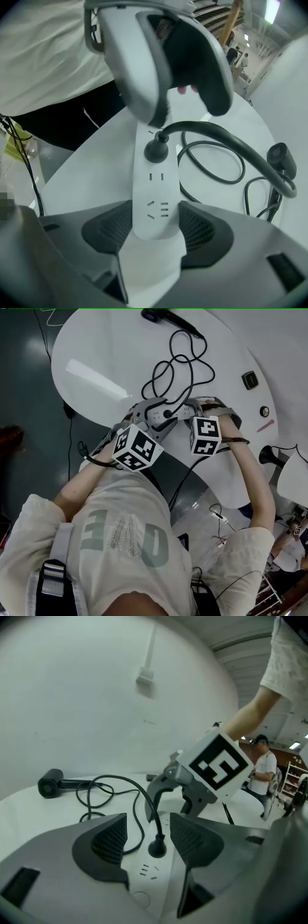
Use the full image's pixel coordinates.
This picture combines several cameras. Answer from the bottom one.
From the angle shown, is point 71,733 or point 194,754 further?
point 71,733

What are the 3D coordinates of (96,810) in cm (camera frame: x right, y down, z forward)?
(-15.1, 10.8, 20.4)

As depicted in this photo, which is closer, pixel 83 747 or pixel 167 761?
pixel 83 747

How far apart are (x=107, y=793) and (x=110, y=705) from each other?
403 millimetres

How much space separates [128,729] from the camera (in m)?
0.438

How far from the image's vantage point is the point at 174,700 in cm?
51.8

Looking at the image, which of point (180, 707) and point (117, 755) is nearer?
point (117, 755)

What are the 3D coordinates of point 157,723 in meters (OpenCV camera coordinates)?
(0.025, -0.279, 0.509)

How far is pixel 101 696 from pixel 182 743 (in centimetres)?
58.3

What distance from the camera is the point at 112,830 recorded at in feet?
0.210

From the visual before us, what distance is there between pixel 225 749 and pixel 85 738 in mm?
487

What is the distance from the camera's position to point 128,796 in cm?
29.2

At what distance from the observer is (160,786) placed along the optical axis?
16.0cm

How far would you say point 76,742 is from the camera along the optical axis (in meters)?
0.330

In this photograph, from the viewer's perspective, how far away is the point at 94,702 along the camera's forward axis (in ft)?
1.037

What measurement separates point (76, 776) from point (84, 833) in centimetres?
46.2

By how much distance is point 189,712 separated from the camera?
612 millimetres
